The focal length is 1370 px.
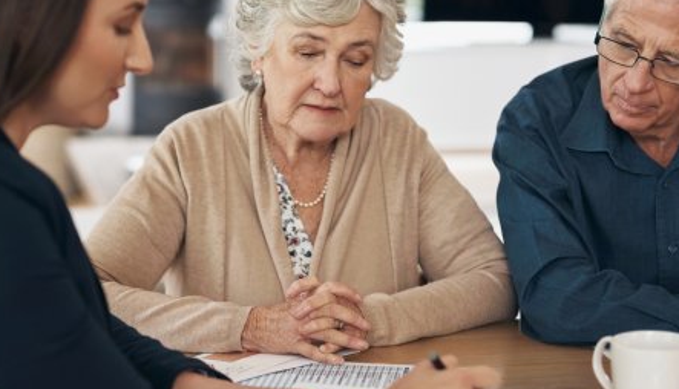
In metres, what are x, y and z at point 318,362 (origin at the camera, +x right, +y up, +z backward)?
(-0.03, -0.21, -1.72)

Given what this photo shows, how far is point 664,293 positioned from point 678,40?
375 mm

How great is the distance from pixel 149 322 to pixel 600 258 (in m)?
0.69

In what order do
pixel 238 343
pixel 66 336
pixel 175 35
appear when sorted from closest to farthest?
1. pixel 66 336
2. pixel 238 343
3. pixel 175 35

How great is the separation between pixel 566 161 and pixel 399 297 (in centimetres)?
36

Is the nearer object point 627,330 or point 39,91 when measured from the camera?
point 39,91

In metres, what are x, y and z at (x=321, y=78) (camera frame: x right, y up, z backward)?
(-0.03, 0.18, -2.09)

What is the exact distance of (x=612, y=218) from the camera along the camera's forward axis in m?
2.03

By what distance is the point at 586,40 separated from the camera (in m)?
7.31

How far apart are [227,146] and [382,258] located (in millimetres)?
300

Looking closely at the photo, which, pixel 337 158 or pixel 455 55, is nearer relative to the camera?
pixel 337 158

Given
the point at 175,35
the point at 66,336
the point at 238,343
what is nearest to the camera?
the point at 66,336

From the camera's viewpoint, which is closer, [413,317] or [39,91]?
[39,91]

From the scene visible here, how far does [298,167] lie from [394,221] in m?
0.18

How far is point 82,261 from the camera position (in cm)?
134

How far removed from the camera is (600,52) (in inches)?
78.7

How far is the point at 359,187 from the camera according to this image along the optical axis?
2.18 meters

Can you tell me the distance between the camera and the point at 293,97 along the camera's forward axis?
6.90 feet

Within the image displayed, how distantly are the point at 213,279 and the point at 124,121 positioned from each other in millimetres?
5365

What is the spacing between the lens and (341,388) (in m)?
1.59

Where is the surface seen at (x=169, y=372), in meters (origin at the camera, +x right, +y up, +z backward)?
(-0.19, -0.20, -1.54)

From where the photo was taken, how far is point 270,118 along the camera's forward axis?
217cm

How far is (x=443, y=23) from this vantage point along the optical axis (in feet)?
25.2
